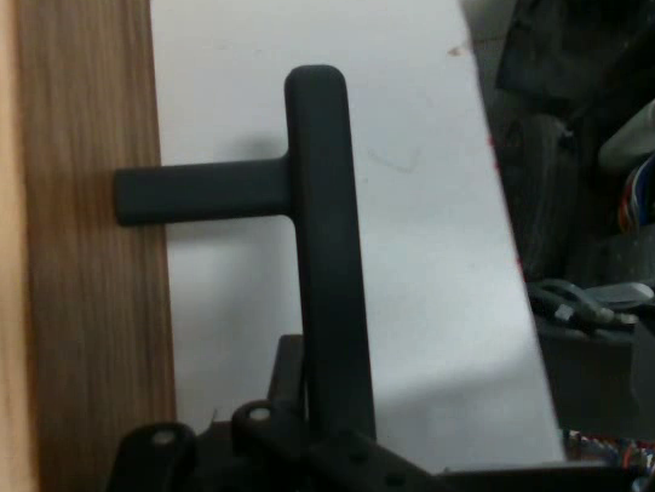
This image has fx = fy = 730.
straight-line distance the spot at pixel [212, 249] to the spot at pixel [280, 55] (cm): 6.6
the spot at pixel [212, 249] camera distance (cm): 23.0
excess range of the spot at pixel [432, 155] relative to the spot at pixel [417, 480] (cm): 12.8
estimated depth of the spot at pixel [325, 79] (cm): 17.4
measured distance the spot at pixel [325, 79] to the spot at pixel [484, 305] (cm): 9.3
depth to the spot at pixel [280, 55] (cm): 23.9
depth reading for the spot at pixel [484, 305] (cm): 22.7
